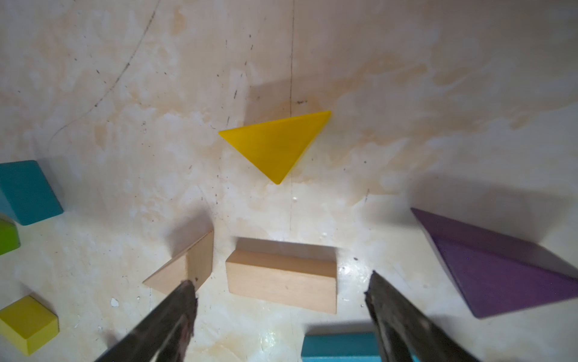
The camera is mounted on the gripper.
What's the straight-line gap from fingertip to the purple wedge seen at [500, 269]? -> 9.0 cm
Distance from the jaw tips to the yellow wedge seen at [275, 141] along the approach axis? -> 3.1 cm
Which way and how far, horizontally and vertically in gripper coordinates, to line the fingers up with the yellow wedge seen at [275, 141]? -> 0.5 cm left / 5.8 cm up
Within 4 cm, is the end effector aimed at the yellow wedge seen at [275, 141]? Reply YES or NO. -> NO
